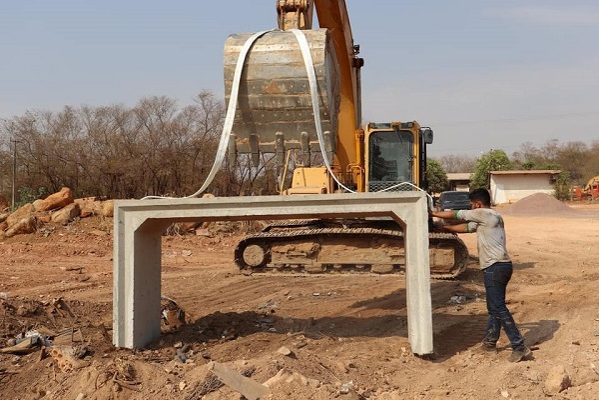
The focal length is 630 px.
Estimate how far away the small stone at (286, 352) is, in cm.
528.1
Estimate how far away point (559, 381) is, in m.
4.691
